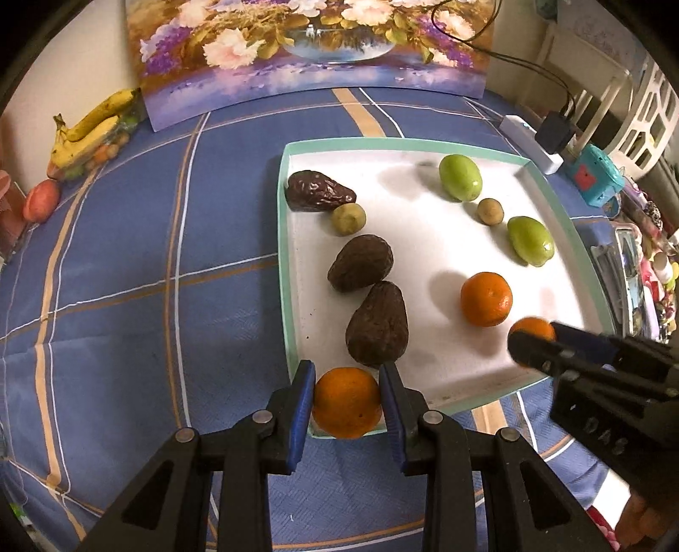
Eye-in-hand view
Between the point at (x=497, y=148) and the point at (x=538, y=421), the lens is nearest to the point at (x=538, y=421).
When the point at (x=197, y=182) and the point at (x=265, y=273) are compared by camera distance, the farther is the point at (x=197, y=182).
Judging by eye, the point at (x=169, y=368) is 0.154 metres from the camera.
From where the picture was taken, the point at (x=523, y=372) is about 0.164 metres away.
The distance from the point at (x=169, y=368) to the point at (x=197, y=182) is 0.182 metres.
The distance of the point at (x=150, y=443) from the point at (x=265, y=273) is about 0.161 metres.
From the lens, the point at (x=150, y=443) is about 0.130 metres away.
